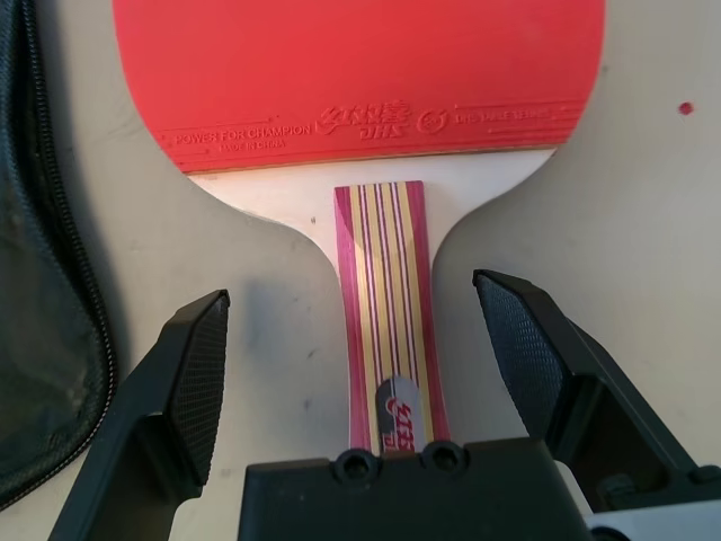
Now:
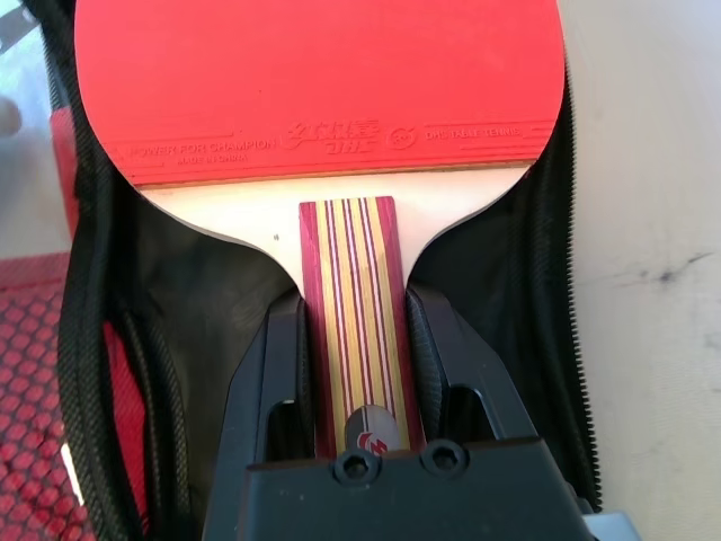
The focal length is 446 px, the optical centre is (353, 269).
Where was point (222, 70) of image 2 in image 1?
out of view
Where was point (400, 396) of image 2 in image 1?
moved
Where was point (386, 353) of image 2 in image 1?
moved
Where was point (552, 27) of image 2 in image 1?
out of view
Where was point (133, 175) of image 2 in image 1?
moved
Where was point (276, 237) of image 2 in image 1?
moved
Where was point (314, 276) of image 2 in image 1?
moved
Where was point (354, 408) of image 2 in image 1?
moved
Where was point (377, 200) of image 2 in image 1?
moved
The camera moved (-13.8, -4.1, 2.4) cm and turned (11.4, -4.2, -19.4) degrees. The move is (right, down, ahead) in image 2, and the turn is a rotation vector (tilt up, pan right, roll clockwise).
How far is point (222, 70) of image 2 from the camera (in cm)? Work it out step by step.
Same point in image 1: out of view, so can't triangulate
Depth by eye ~ 12.7 cm
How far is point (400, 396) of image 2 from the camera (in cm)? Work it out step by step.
Same point in image 1: it moved, so can't triangulate
Depth by eye ~ 11.3 cm
